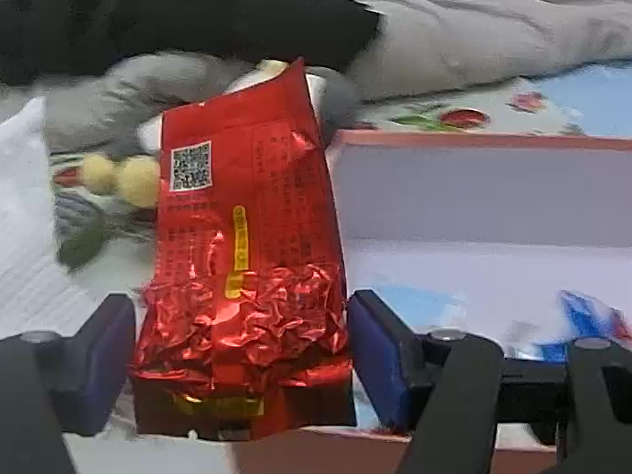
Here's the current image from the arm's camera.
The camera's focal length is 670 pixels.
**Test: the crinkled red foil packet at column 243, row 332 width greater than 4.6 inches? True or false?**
false

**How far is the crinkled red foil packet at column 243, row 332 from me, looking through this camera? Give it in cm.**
From the viewpoint of this photo, the crinkled red foil packet at column 243, row 332 is 14.4 centimetres away.

